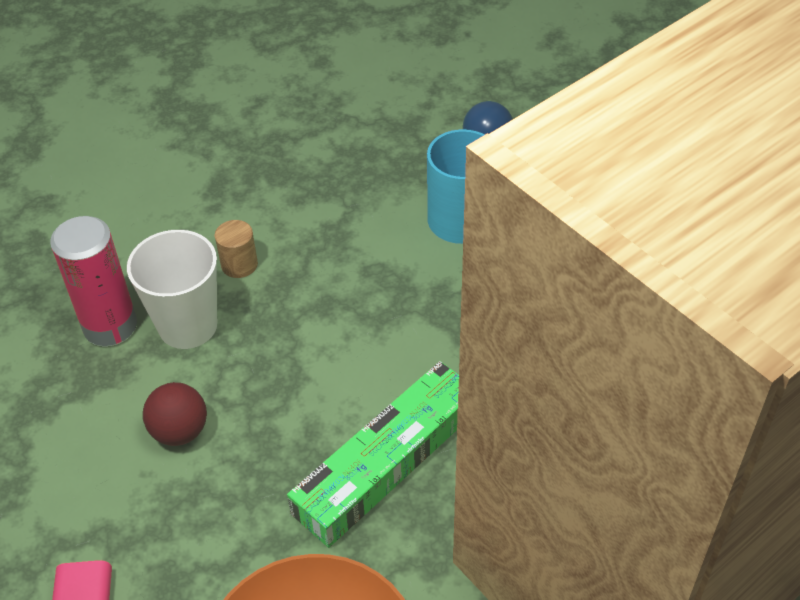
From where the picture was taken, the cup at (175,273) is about 44.5 inches away.
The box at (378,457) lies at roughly 39.4 inches from the camera.
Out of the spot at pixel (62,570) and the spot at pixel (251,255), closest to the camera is the spot at pixel (62,570).
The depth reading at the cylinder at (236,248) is 45.2 inches.
